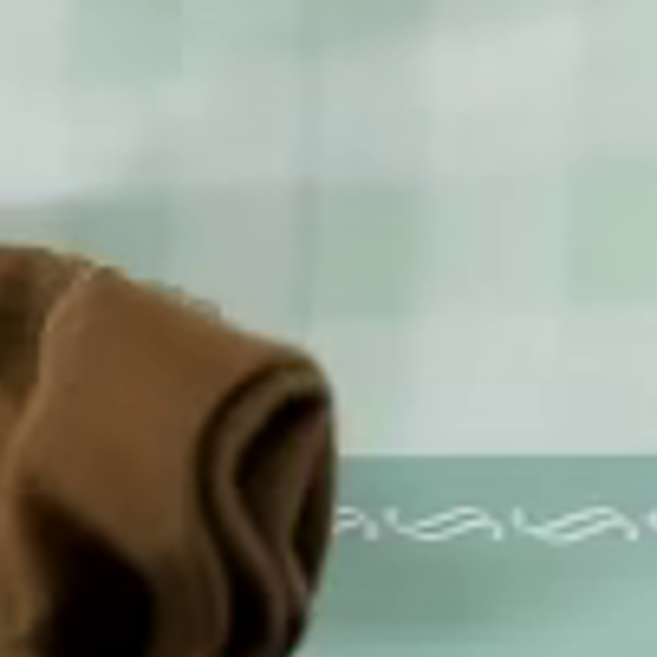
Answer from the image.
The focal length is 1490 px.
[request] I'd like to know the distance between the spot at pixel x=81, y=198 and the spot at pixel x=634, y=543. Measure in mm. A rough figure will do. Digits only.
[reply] 206
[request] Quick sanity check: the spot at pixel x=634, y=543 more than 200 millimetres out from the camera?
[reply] yes
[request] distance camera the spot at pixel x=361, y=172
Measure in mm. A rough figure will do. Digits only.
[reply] 458
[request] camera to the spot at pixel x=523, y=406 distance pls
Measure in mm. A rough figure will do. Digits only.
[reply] 427
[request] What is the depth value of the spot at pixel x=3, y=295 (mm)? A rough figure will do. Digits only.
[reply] 476
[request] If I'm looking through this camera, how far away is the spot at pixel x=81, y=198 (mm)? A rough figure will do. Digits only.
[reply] 490
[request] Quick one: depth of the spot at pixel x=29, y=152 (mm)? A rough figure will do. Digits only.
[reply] 500
